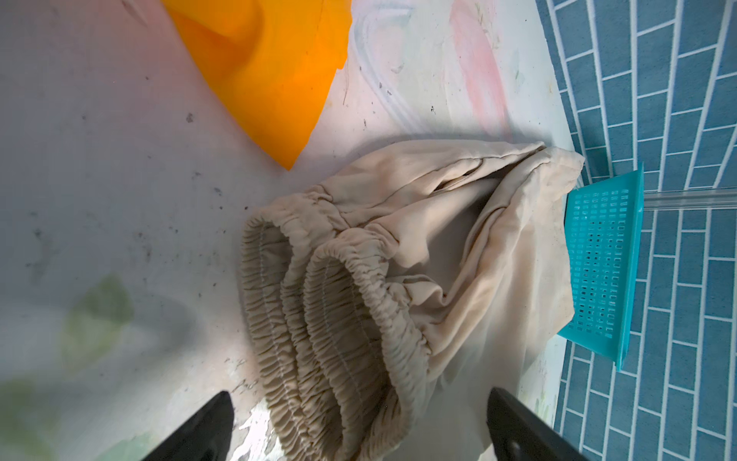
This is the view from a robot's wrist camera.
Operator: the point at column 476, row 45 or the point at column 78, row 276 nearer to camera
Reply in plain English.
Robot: The closer one is the point at column 78, row 276.
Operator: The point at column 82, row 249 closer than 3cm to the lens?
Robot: No.
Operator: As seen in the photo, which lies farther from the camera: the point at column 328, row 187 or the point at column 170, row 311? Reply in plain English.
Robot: The point at column 328, row 187 is further away.
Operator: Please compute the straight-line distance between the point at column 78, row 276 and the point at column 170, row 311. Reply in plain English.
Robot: Roughly 2.9cm in a straight line.
